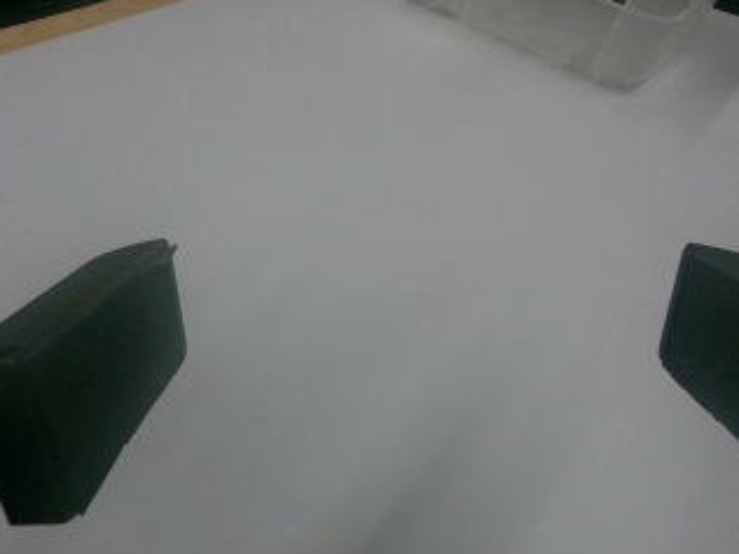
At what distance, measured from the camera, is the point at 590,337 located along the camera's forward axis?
8.43 inches

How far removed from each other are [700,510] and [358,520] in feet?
0.388

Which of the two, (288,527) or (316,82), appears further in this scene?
(316,82)

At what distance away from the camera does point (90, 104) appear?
11.63 inches

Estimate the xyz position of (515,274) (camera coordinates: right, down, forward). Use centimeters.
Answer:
(6.8, -0.1, 23.5)

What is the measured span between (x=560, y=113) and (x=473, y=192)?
4.46 inches

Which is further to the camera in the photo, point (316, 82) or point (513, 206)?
point (316, 82)

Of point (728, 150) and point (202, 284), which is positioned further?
point (728, 150)

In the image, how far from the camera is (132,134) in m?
0.281

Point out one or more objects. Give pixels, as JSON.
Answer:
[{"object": "clear tub", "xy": [595, 33]}]

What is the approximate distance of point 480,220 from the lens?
25.8 centimetres

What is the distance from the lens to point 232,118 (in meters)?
0.299

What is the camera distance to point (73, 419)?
0.064m

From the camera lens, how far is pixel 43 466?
6.0 centimetres

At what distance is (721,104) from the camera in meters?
0.361

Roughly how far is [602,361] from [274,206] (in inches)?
6.52

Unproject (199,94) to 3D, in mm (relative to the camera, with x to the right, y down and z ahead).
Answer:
(-103, -111, 311)

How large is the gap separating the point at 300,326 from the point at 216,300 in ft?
0.122
